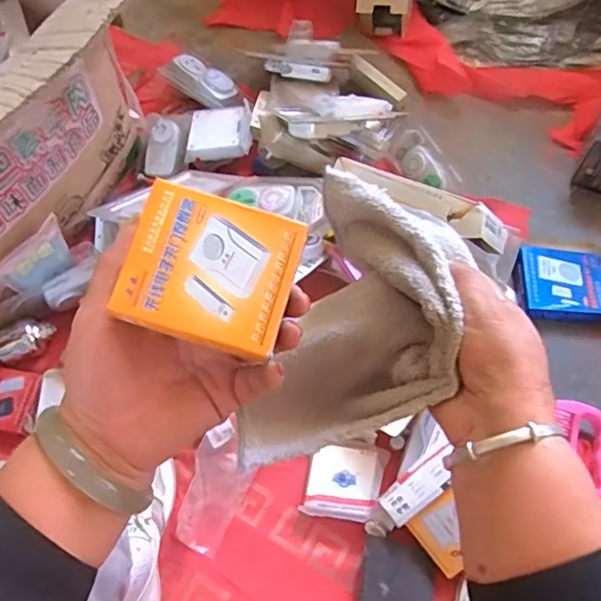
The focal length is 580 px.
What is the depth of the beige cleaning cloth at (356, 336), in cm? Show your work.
Edge pixels: (353, 174), (246, 468)
Physical span ~ 20.0 cm
Apparent span = sqrt((353 - 246)**2 + (468 - 174)**2) = 313 px
Distance from the camera = focal length * physical span / apparent span = 580 * 20.0 / 313 = 37.1 cm
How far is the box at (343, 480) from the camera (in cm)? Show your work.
Edge pixels: (351, 447), (333, 518)
Physical span ~ 9.5 cm
Apparent span = sqrt((351 - 333)**2 + (518 - 447)**2) = 73 px
Distance from the camera = focal length * physical span / apparent span = 580 * 9.5 / 73 = 75.5 cm
